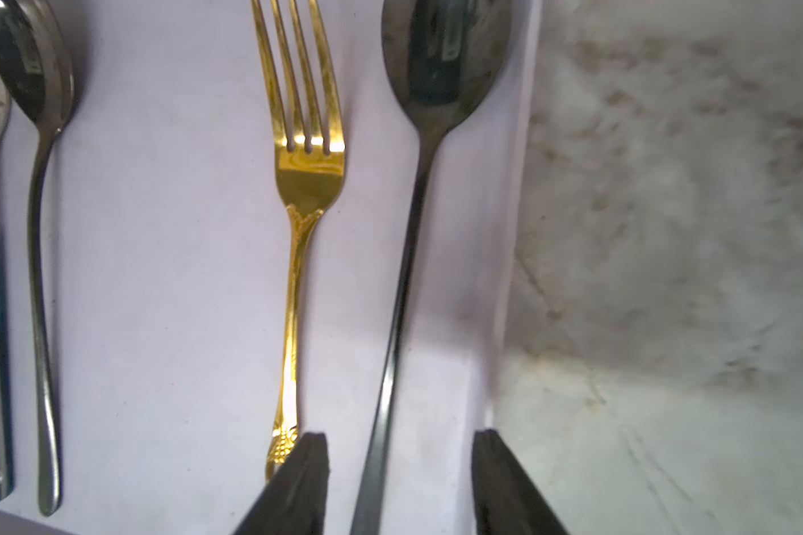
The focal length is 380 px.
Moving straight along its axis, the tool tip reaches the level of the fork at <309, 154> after 7.2 cm.
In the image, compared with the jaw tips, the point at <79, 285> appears higher.
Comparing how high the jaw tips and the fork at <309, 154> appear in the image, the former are lower.
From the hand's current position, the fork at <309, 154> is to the left.
